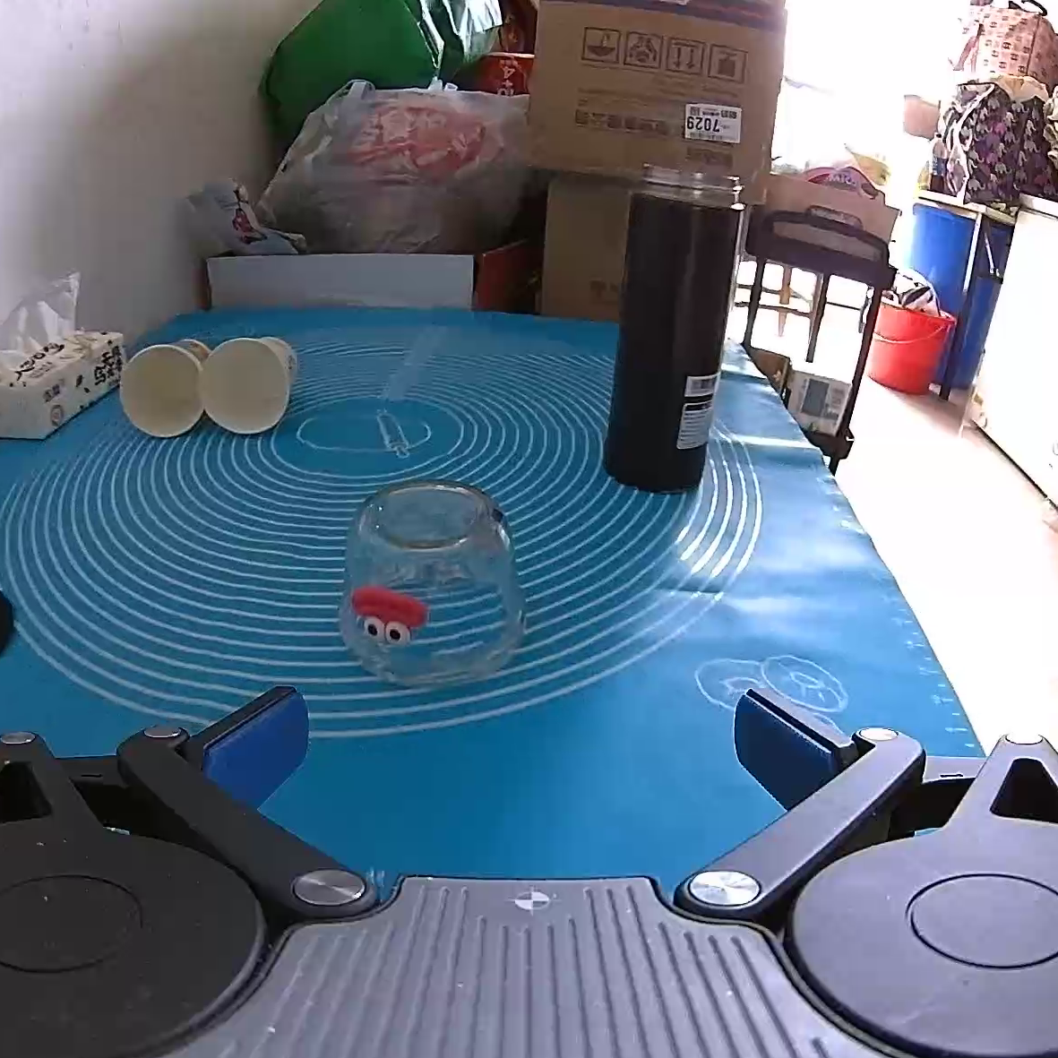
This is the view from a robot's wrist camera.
Q: If the tissue box near column 63, row 377 had to go to where the dark bottle near column 684, row 219 is, what would the move be in the camera's left/right, up/down and forward/back directions? Give it in cm. No need to be exact. Use signs: + is left and up and forward.
A: (-46, +4, -11)
Q: Robot gripper fingers open to 3.2 centimetres: is the dark bottle narrow enough to fit between them? Write 1 for yes and 0 for no.
A: 0
